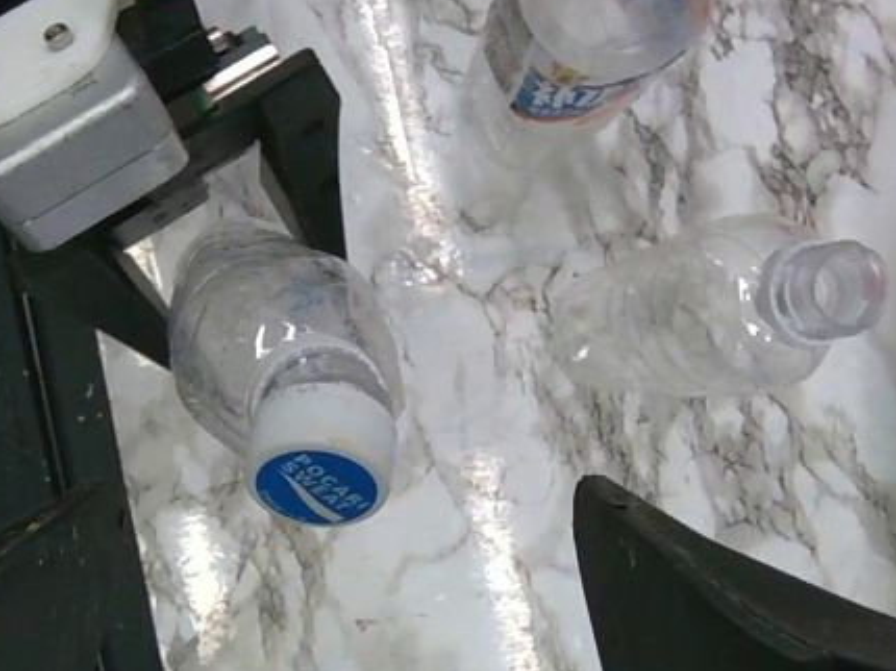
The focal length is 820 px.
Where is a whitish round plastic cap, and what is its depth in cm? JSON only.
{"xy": [324, 440], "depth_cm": 15.4}
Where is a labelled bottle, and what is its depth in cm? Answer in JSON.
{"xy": [603, 3], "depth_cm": 26.4}
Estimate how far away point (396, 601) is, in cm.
43.3
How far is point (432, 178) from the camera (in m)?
0.43
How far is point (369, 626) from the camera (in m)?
0.43
